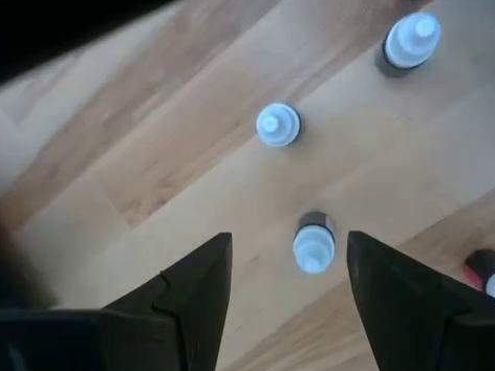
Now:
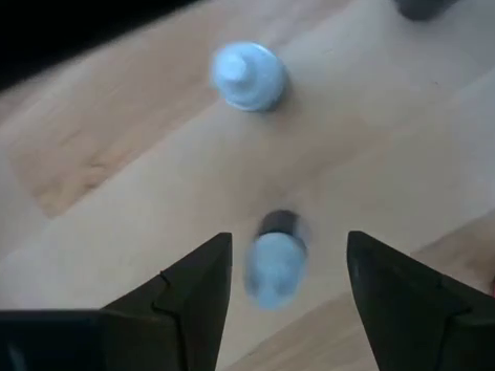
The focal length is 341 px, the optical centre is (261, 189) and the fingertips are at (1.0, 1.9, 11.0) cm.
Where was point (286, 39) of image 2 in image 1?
[300, 94]
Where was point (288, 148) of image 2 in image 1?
[310, 168]
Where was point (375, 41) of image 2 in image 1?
[366, 93]
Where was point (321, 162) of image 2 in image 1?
[335, 177]
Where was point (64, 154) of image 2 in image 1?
[143, 179]
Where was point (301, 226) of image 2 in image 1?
[328, 221]
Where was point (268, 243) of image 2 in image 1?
[307, 233]
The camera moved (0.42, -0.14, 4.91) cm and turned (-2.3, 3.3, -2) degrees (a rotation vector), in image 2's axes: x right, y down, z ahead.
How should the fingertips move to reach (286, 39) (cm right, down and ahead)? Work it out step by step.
Same point in image 1: (300, 94)
Lens distortion: small
Corrected for the turn = (300, 94) rotated by (2.3, -3.3, 2) degrees = (284, 81)
Shift in y = 81 - 39 = 42 px
Pixels from centre = 81 - 189 = -108 px
Depth = (focal length * move down - pixels from centre * move ahead) / shift = (341 * (-0.14) - (-108) * 4.91) / 42 = (-47.74 - (-530.28)) / 42 = 482.54 / 42 = 11.5 cm
Right of the camera = (x - centre x) * depth / focal length = (286 - 261) * 11.5 / 341 = 0.8 cm
Down from the camera = (y - centre y) * depth / focal length = (39 - 189) * 11.5 / 341 = -5.1 cm
Offset = (right, down, depth) - fingertips = (0.8, -5.1, 11.5) - (1.0, 1.9, 11.0) = (-0.2, -7.0, 0.5) cm
Between the fingers? no
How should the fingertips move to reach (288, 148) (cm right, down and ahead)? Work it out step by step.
Same point in image 1: (310, 168)
Lens distortion: small
Corrected for the turn = (310, 168) rotated by (2.3, -3.3, 2) degrees = (291, 156)
Shift in y = 156 - 148 = 8 px, too small to triangulate
Estimated depth ~ 12.7 cm
Right of the camera = (x - centre x) * depth / focal length = (288 - 261) * 12.7 / 341 = 1.0 cm
Down from the camera = (y - centre y) * depth / focal length = (148 - 189) * 12.7 / 341 = -1.5 cm
Offset = (right, down, depth) - fingertips = (1.0, -1.5, 12.7) - (1.0, 1.9, 11.0) = (0.0, -3.4, 1.7) cm
Between the fingers? no
